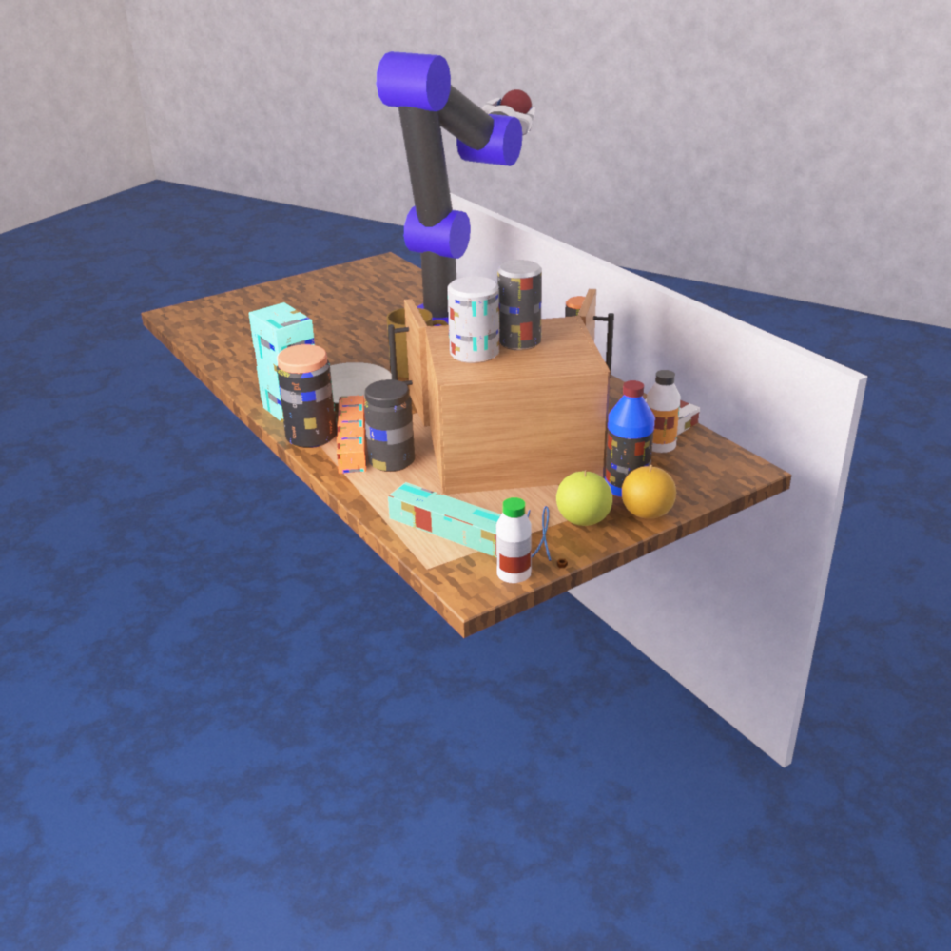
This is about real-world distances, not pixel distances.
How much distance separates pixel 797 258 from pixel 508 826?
2.712 metres

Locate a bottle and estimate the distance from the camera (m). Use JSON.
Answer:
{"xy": [514, 541], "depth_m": 1.367}

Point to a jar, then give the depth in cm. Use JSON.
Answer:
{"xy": [389, 425], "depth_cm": 159.7}

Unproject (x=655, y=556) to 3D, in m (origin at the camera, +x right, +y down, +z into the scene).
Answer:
(0.373, 0.168, 2.174)

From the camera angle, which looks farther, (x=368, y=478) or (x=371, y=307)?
(x=371, y=307)

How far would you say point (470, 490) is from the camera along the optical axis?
1.591m

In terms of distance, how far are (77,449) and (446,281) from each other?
1613mm

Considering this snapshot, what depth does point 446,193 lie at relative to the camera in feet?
6.351

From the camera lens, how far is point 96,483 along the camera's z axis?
9.754 feet

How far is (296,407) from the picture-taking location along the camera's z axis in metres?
1.671

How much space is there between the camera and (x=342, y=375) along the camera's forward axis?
1922 millimetres

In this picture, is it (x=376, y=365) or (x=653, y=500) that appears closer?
(x=653, y=500)

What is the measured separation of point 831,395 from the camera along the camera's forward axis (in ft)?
5.404

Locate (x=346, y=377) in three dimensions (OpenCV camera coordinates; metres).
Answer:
(-0.236, -0.180, 1.921)

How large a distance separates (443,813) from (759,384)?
97.0 cm

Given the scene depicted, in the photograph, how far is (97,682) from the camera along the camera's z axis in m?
2.281

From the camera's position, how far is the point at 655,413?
1.649 metres

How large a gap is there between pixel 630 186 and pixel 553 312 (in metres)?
2.135

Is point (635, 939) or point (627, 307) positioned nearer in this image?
point (635, 939)
